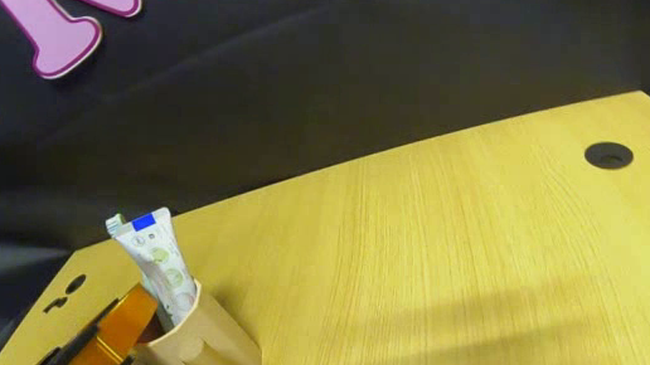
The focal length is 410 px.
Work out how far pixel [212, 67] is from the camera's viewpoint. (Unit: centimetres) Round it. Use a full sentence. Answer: Pixel [212, 67] sits 45 cm from the camera.
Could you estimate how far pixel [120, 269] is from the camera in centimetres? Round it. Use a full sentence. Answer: Measured from the camera, pixel [120, 269] is 57 cm away.
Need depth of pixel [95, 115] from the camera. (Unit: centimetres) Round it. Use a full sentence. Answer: The depth at pixel [95, 115] is 48 cm.
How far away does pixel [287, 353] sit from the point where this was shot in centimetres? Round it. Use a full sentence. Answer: Looking through the camera, pixel [287, 353] is about 30 cm away.
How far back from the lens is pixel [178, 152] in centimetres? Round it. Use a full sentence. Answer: Pixel [178, 152] appears at a camera distance of 54 cm.
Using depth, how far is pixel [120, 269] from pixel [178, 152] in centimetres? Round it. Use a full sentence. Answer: distance from pixel [120, 269] to pixel [178, 152] is roughly 24 cm
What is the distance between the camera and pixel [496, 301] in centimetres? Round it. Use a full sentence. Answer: Relative to the camera, pixel [496, 301] sits at a depth of 26 cm.
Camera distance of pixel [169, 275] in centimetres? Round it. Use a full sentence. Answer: The camera is separated from pixel [169, 275] by 27 cm.
